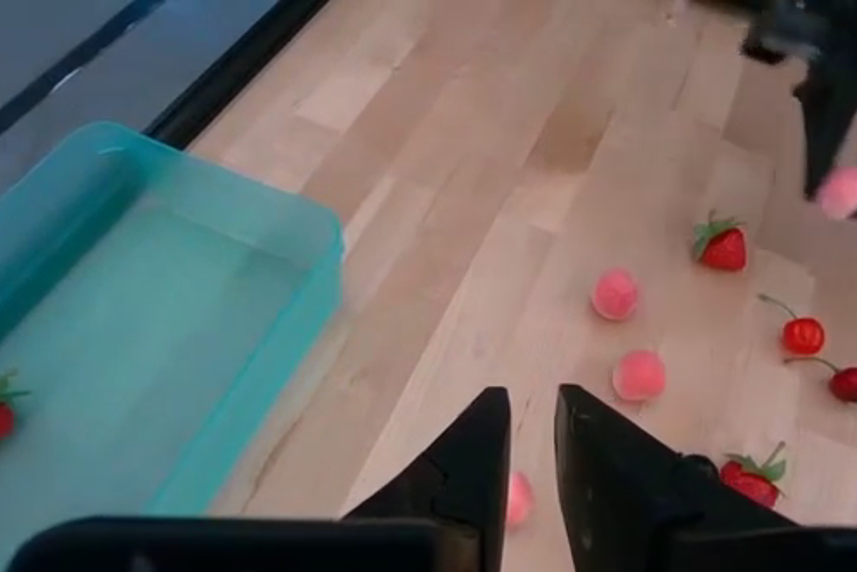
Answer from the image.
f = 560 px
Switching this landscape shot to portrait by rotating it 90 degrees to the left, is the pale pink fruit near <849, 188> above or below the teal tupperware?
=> Above.
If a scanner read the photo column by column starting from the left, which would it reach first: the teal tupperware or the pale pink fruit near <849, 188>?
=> The teal tupperware.
